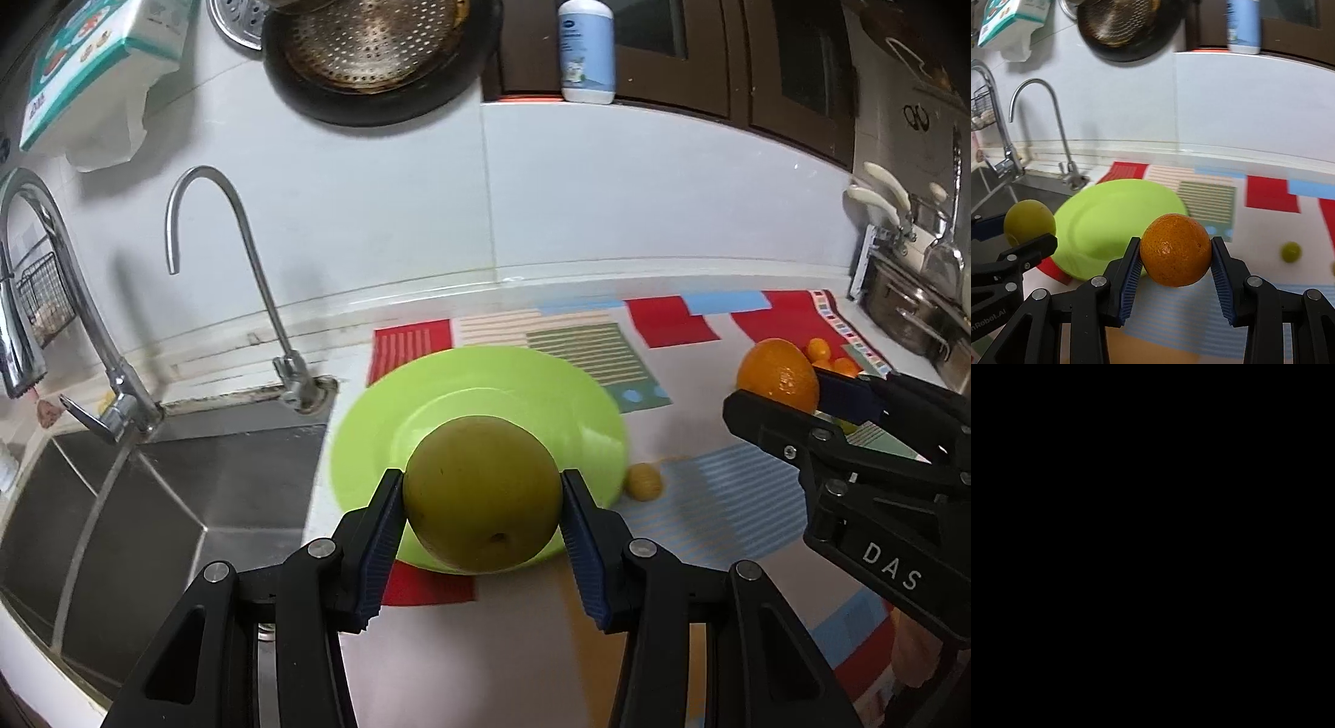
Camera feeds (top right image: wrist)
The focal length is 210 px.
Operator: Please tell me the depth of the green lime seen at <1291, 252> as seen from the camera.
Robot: 21.2 cm
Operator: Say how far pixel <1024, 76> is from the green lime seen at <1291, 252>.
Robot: 74.5 cm
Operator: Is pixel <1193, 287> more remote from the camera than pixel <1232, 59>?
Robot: no
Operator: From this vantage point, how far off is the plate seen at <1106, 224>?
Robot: 32.2 cm
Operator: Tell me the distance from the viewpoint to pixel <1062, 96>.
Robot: 46.7 cm
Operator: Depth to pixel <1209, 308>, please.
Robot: 19.2 cm
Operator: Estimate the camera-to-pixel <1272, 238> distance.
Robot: 26.0 cm
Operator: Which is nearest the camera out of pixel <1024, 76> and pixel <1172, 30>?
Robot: pixel <1172, 30>
